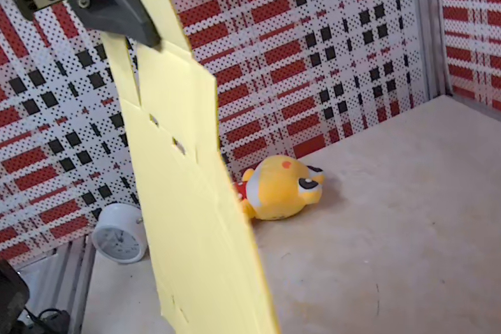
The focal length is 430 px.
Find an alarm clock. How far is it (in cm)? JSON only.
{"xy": [117, 237], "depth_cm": 66.3}
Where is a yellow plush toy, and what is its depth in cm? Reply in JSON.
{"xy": [283, 184], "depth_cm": 61.0}
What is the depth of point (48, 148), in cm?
72.6
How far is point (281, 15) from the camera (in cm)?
74.8
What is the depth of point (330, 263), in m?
0.56
